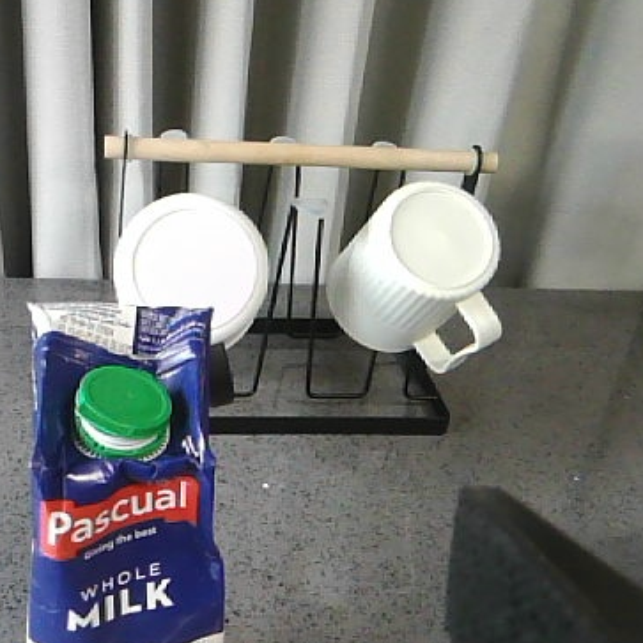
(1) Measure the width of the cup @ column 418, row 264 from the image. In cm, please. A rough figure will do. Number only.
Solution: 10
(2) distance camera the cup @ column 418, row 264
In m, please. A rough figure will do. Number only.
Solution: 0.49
